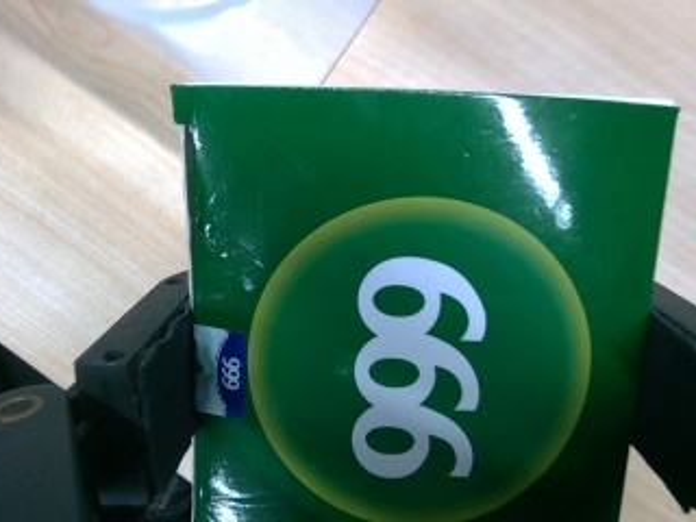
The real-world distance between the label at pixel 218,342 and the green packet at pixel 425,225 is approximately 3.9 cm.
